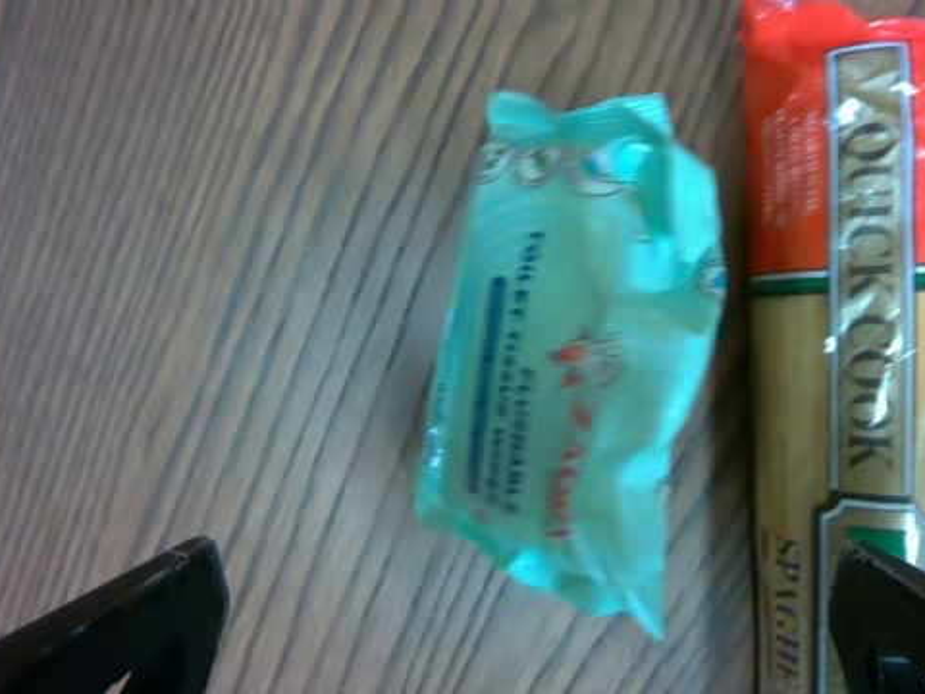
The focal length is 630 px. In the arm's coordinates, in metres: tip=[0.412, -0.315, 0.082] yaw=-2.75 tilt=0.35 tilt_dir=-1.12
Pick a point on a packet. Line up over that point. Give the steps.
Packet: pixel (592, 276)
Going straight down, the gripper lands at: (528, 496)
Offset right in the image ≈ 0.013 m
Offset up in the image ≈ 0.045 m
Image right, in the arm's axes = (cos(yaw), sin(yaw)) = (cos(-2.75), sin(-2.75)) = (-0.924, -0.382)
Image up, in the arm's axes = (-sin(yaw), cos(yaw)) = (0.382, -0.924)
Move = offset right * image right + offset up * image up = 0.013 * (-0.924, -0.382) + 0.045 * (0.382, -0.924) = (0.005, -0.047) m
Goal = tip + move = (0.412, -0.315) + (0.005, -0.047) = (0.417, -0.362) m
Distance to move = sqrt(0.005^2 + (-0.047)^2) = 0.047 m
Already lined up (within 0.02 m)? 0.047 >= 0.02, so no
